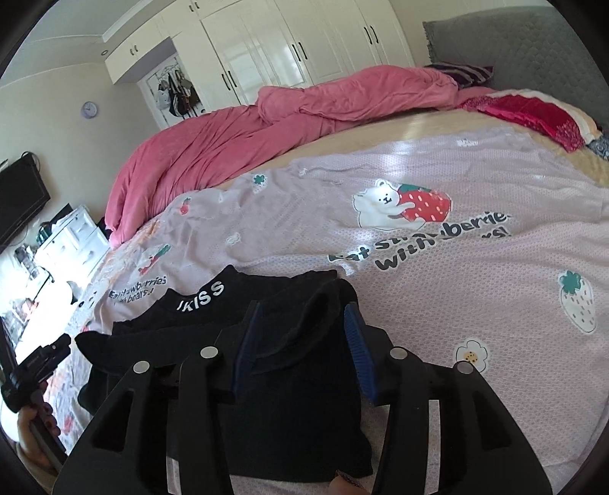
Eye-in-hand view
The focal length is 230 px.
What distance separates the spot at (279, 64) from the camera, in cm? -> approx. 184.0 cm
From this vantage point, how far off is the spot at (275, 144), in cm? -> approx. 85.6 cm
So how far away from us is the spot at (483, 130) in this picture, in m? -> approx. 0.448 m
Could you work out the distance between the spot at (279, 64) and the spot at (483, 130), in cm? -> approx. 223.2 cm
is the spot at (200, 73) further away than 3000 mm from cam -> nope
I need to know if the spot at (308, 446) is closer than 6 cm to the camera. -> nope
